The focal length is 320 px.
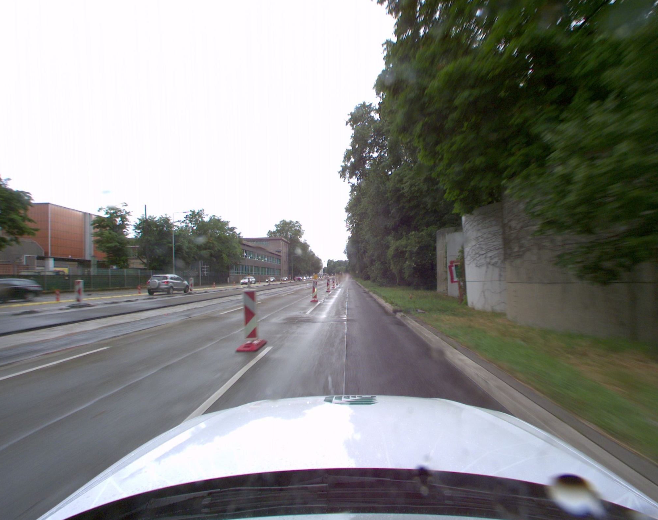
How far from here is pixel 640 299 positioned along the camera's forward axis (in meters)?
6.41

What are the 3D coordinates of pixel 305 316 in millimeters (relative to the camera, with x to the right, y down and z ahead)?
(-802, 2084, 11804)

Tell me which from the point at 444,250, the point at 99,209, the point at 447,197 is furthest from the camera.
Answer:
the point at 99,209

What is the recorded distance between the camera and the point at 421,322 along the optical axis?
921 centimetres

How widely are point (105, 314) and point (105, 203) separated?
113ft

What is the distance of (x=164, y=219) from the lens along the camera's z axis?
46.5m

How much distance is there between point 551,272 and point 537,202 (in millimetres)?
3070

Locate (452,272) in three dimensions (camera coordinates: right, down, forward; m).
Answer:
(8.22, 0.83, 20.62)

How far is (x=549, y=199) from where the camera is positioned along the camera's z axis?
5289 millimetres

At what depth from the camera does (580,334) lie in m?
6.62

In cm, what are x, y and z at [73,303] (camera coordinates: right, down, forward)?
(-1365, 236, 1792)

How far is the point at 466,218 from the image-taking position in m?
13.9

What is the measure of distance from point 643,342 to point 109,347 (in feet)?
36.3

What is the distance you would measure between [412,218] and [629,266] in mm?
28019

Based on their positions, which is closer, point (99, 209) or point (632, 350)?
point (632, 350)

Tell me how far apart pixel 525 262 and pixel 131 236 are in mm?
49933

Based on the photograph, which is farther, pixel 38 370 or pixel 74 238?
pixel 74 238

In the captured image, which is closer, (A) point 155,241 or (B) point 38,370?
(B) point 38,370

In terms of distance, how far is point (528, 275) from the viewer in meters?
8.40

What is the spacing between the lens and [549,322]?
7760mm

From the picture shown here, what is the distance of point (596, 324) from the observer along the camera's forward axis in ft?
22.7

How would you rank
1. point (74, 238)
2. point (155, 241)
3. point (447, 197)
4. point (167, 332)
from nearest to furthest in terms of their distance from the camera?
point (167, 332) < point (447, 197) < point (155, 241) < point (74, 238)

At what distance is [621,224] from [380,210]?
28460mm
